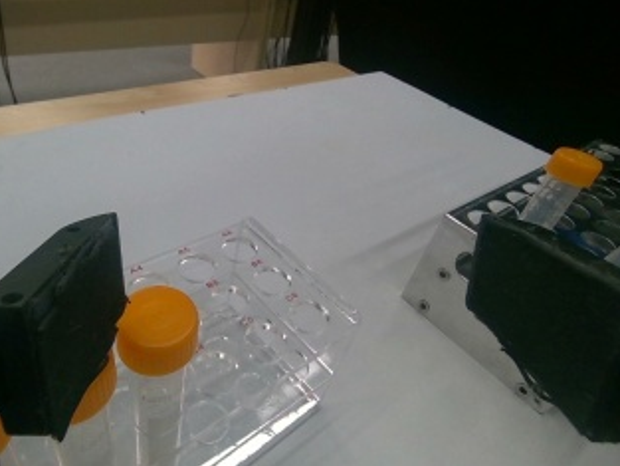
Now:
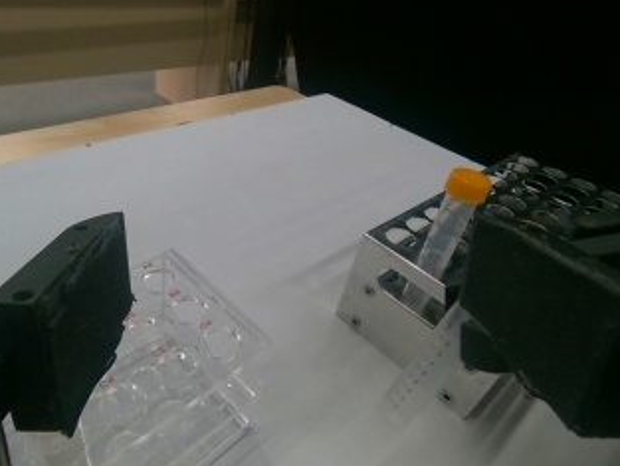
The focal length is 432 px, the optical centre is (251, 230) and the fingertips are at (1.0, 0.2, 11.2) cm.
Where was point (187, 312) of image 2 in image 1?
[270, 283]
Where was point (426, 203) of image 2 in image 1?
[508, 186]
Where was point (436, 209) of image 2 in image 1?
[520, 192]
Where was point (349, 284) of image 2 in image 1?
[421, 266]
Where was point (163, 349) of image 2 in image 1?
[251, 319]
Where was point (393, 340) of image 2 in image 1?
[465, 327]
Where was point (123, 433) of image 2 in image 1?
[201, 403]
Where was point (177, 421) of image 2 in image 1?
[259, 393]
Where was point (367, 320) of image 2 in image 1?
[437, 305]
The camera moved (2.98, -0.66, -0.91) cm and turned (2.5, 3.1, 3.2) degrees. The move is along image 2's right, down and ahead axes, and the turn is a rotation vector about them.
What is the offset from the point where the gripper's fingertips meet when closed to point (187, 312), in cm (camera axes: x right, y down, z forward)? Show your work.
Match in image 1: (270, 283)
Lens distortion: small
Without the rotation = (270, 283) rotated by (-2.5, -3.1, -3.2) degrees = (250, 302)
Shift in x = 250 - 187 = 63 px
Pixels from centre = 250 - 251 = -1 px
Depth = (focal length * move right - pixels from centre * move ahead) / shift = (432 * 2.98 - (-1) * (-0.91)) / 63 = (1287.36 - 0.91) / 63 = 1286.45 / 63 = 20.4 cm
Right of the camera = (x - centre x) * depth / focal length = (187 - 251) * 20.4 / 432 = -3.0 cm
Down from the camera = (y - centre y) * depth / focal length = (312 - 230) * 20.4 / 432 = 3.9 cm
Offset = (right, down, depth) - fingertips = (-3.0, 3.9, 20.4) - (1.0, 0.2, 11.2) = (-4.0, 3.7, 9.2) cm
Between the fingers? no
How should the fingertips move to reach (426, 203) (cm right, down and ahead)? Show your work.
Match in image 1: (508, 186)
Lens distortion: small
Without the rotation = (508, 186) rotated by (-2.5, -3.1, -3.2) degrees = (474, 193)
Shift in x = 474 - 426 = 48 px
Pixels from centre = 474 - 251 = 223 px
Depth = (focal length * move right - pixels from centre * move ahead) / shift = (432 * 2.98 - 223 * (-0.91)) / 48 = (1287.36 - (-202.93)) / 48 = 1490.29 / 48 = 31.0 cm
Right of the camera: about 12.7 cm
Down from the camera: about -2.0 cm
Offset = (right, down, depth) - fingertips = (12.7, -2.0, 31.0) - (1.0, 0.2, 11.2) = (11.7, -2.2, 19.8) cm
Between the fingers? no
